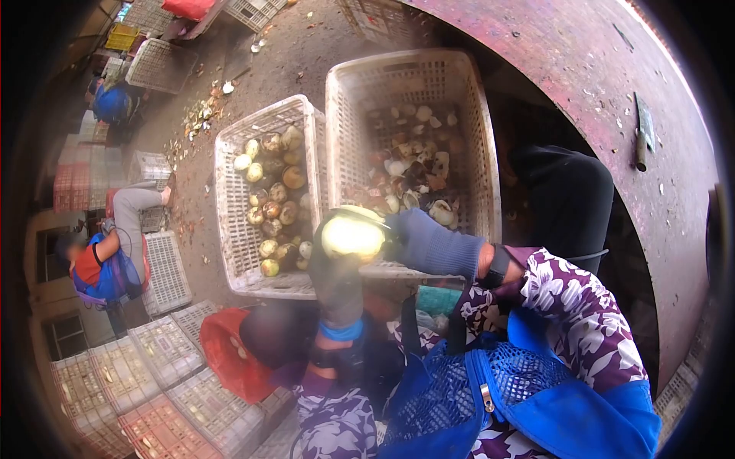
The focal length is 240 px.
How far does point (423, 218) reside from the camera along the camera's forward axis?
11.07 inches

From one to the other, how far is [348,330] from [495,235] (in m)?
0.326

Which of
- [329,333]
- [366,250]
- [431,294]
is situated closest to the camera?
[366,250]

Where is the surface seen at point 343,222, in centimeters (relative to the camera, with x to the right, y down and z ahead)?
(-2.6, -2.2, 27.2)

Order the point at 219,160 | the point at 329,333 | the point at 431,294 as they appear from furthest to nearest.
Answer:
1. the point at 219,160
2. the point at 431,294
3. the point at 329,333

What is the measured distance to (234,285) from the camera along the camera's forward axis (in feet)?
2.134

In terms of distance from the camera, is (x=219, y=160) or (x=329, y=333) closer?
(x=329, y=333)

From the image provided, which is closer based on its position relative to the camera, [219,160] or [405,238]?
[405,238]

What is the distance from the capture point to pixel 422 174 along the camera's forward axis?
665mm

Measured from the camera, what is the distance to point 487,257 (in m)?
0.255

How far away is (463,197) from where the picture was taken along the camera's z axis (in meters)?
0.672

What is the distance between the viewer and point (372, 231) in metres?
0.283

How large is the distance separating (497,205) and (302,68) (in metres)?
0.908

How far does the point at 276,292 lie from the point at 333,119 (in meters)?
0.456

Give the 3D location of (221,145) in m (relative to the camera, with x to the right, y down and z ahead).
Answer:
(-0.456, -0.304, 0.597)

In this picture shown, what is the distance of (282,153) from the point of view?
67.7 centimetres

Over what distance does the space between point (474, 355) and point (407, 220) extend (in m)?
0.184

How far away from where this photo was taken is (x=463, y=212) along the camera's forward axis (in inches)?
26.72

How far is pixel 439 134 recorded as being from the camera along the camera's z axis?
660 mm

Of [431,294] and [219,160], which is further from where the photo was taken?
[219,160]

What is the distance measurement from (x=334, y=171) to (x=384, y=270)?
0.788ft

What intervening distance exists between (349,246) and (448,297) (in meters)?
0.285

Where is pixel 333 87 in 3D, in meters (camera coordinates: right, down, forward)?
(-0.077, -0.374, 0.478)
